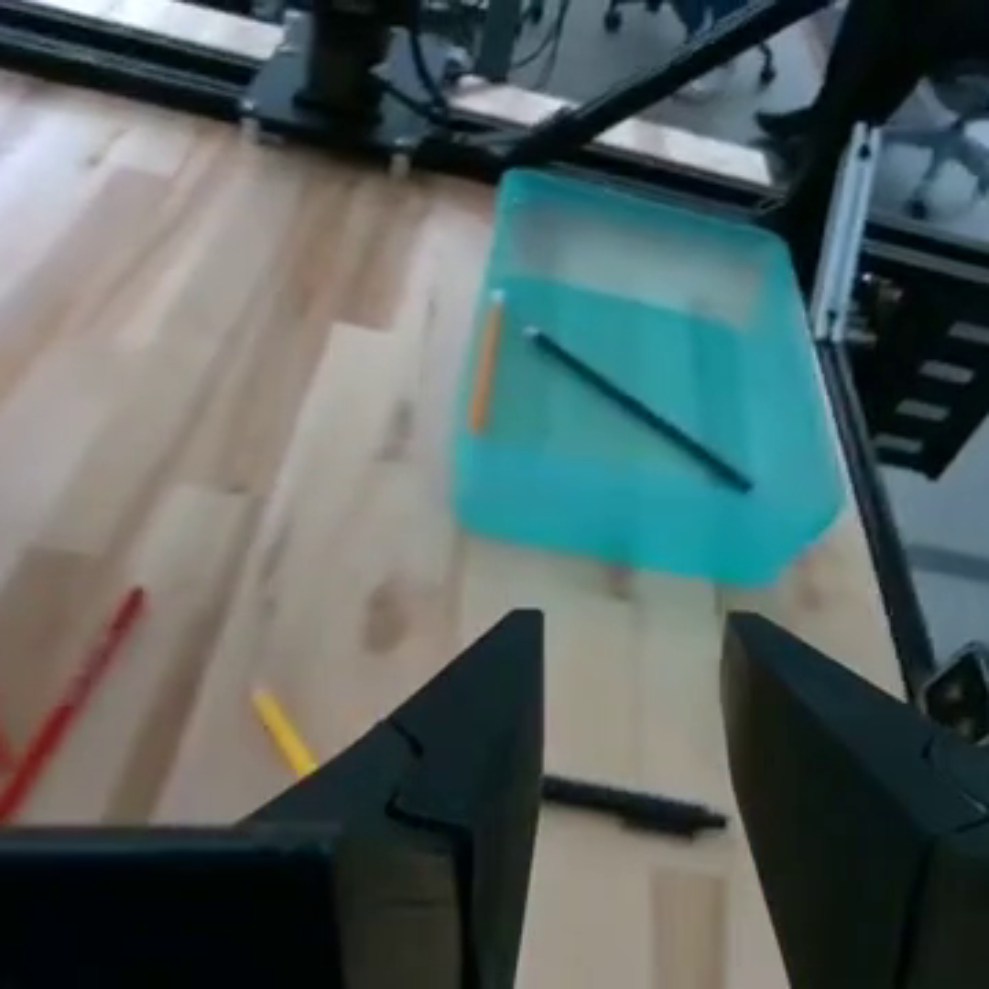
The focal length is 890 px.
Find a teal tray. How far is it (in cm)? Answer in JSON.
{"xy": [655, 287], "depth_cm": 61.2}
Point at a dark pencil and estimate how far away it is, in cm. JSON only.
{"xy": [545, 342], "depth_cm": 54.8}
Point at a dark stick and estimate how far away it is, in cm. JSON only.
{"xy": [660, 814], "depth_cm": 35.2}
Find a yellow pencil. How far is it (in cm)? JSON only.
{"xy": [270, 712], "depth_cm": 34.4}
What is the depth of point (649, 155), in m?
0.729
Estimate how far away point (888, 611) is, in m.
0.466
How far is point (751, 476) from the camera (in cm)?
51.0
